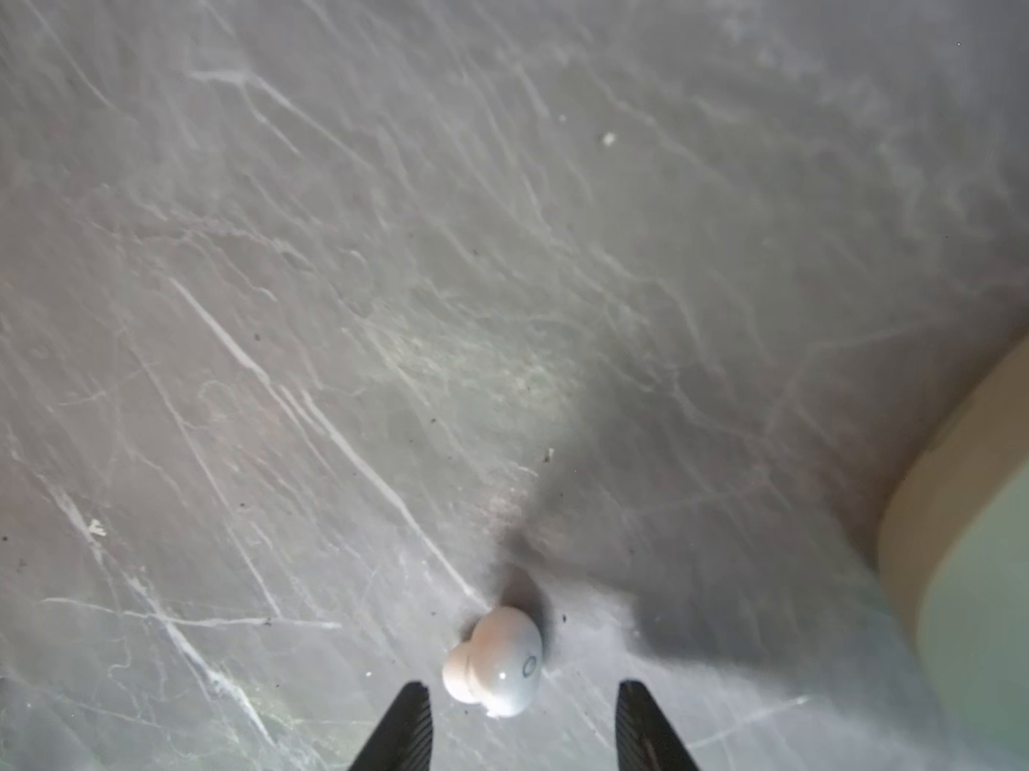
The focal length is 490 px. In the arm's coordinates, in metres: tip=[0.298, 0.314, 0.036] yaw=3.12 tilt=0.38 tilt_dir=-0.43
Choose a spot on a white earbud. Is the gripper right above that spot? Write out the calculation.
White earbud: at (492, 669)
Going straight down, the gripper lands at: (533, 669)
Offset right in the picture ≈ -0.008 m
Offset up in the picture ≈ 0.001 m
Picture right, in the arm's axes = (cos(yaw), sin(yaw)) = (cos(3.12), sin(3.12)) = (-1.000, 0.022)
Picture up, in the arm's axes = (-sin(yaw), cos(yaw)) = (-0.022, -1.000)
Move = offset right · picture right + offset up · picture up = -0.008 · (-1.000, 0.022) + 0.001 · (-0.022, -1.000) = (0.008, -0.001) m
Goal = tip + move = (0.298, 0.314) + (0.008, -0.001) = (0.306, 0.313) m
Distance to move = √(0.008² + (-0.001)²) = 0.008 m
Lined up (within 0.02 m)? 0.008 < 0.02, so yes
